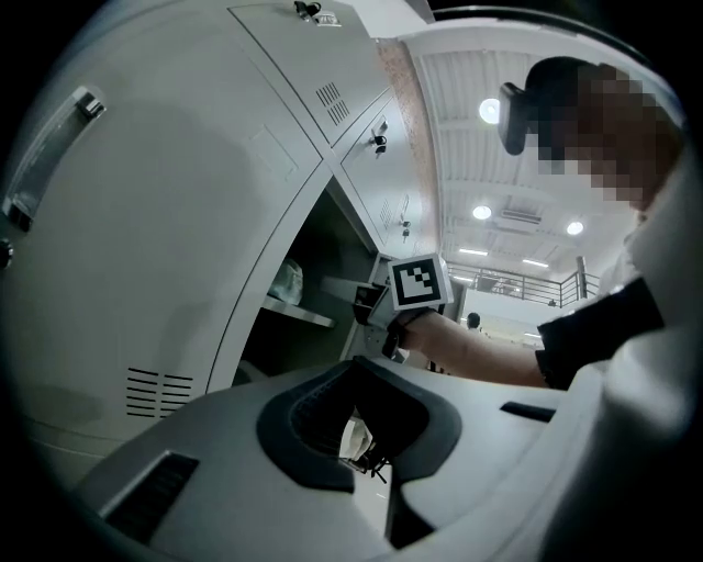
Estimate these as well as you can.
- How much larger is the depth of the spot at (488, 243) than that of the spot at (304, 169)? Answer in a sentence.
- Along the depth axis, the spot at (488, 243) lies beyond the spot at (304, 169) by 437.6 centimetres.
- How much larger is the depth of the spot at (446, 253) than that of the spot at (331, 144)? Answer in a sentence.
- Along the depth axis, the spot at (446, 253) lies beyond the spot at (331, 144) by 533.3 centimetres.
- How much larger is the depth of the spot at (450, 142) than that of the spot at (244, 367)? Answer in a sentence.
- Along the depth axis, the spot at (450, 142) lies beyond the spot at (244, 367) by 214.4 centimetres.
